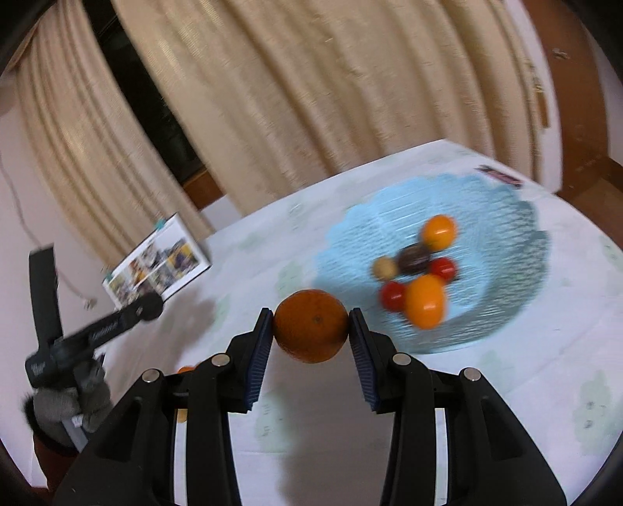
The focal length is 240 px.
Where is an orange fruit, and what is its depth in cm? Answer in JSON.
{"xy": [310, 325], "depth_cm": 11.0}
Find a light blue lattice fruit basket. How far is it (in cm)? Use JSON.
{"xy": [500, 253], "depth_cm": 17.1}
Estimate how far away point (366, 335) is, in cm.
9.3
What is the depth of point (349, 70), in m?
0.483
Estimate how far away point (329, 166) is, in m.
0.683
